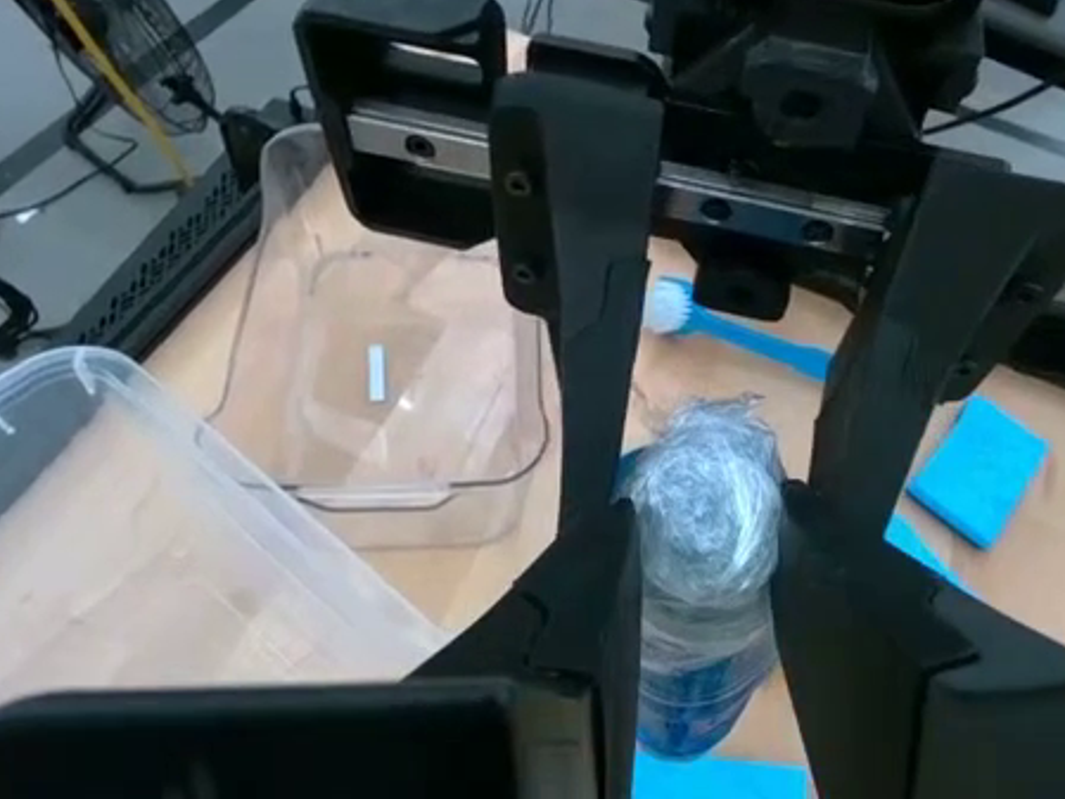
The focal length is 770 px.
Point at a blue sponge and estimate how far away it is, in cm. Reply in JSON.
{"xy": [978, 475], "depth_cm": 52.5}
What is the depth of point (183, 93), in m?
1.415
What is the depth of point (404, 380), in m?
0.517
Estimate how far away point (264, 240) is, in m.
0.499
